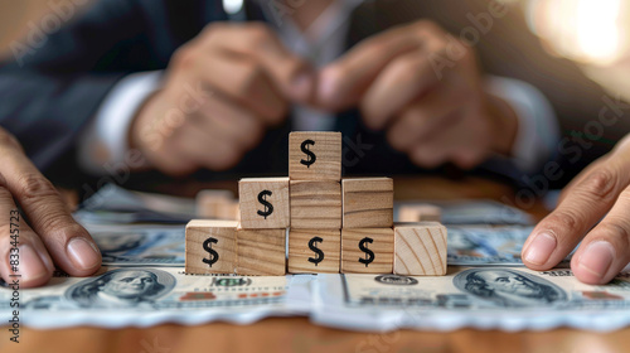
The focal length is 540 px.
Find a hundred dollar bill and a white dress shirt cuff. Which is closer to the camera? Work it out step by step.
Hundred dollar bill: pixel (478, 212), depth ≈ 36.2 cm
White dress shirt cuff: pixel (115, 121), depth ≈ 42.8 cm
Comparison: 36.2 < 42.8
Answer: hundred dollar bill
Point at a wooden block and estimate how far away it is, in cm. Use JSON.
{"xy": [420, 248], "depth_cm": 22.0}
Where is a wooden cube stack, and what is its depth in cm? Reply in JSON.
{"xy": [315, 223], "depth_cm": 22.2}
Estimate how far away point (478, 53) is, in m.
0.49
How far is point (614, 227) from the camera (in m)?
0.21
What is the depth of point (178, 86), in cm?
43.8
